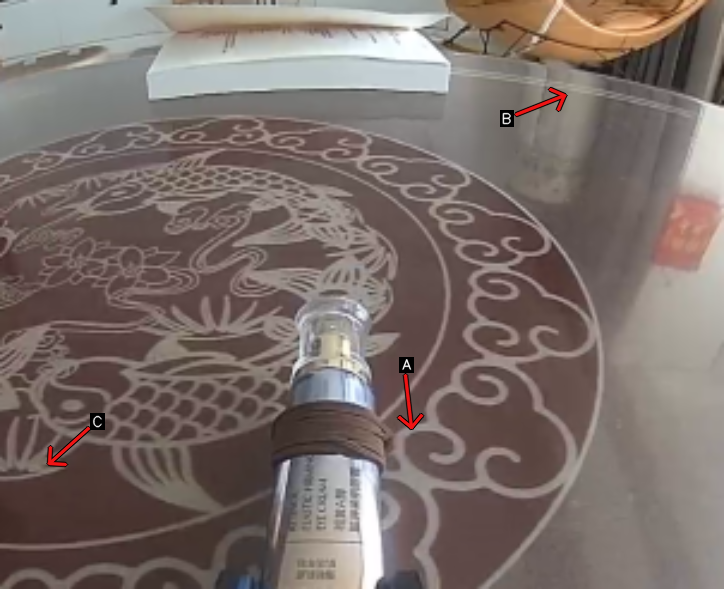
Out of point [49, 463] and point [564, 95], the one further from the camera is point [564, 95].
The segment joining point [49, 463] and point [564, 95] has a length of 45.1 centimetres.
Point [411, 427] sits 16.5 centimetres from the camera.
